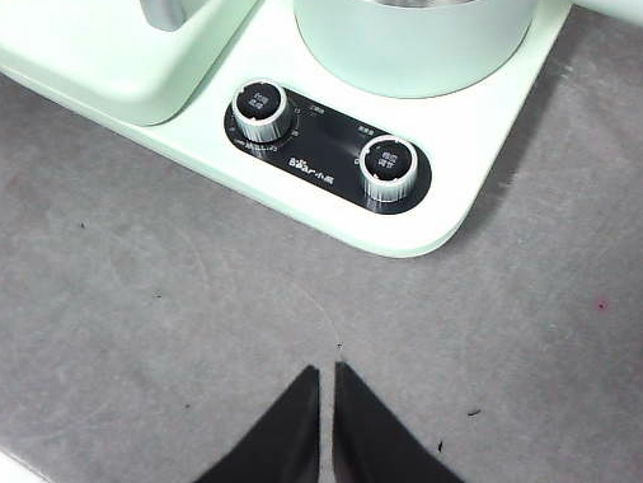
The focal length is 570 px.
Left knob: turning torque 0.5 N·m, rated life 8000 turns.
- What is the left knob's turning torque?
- The left knob's turning torque is 0.5 N·m.
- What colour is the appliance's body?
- Pale mint green.
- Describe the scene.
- A pale kitchen appliance with two round knobs and a round pot-like part sits on a worn, marked surface. Dark gripper fingers reach in from the bottom of the view.
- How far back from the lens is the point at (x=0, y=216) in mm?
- around 414 mm
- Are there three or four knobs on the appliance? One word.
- Two
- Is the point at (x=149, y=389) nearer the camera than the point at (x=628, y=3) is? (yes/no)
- no
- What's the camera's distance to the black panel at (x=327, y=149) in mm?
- around 347 mm
